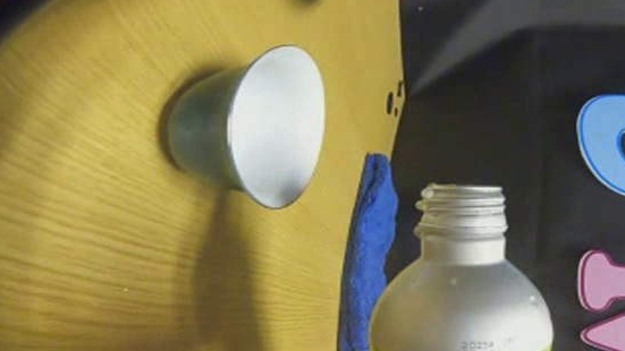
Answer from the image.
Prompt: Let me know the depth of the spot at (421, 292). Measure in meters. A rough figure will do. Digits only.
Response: 0.10

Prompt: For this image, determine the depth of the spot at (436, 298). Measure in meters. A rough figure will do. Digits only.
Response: 0.10

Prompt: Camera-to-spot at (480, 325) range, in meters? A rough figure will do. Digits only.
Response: 0.09

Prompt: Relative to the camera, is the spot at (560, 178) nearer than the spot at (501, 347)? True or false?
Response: False

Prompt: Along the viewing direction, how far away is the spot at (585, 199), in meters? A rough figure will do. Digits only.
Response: 0.51

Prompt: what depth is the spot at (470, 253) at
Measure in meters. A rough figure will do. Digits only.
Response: 0.10

